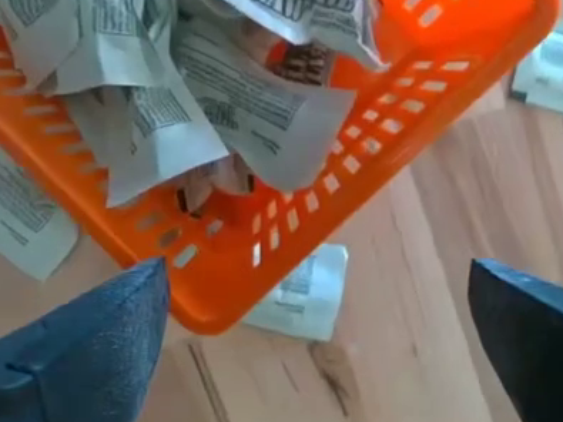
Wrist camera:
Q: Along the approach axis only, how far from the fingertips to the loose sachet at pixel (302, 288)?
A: 4.7 centimetres
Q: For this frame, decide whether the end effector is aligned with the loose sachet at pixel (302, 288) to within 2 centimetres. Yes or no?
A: no
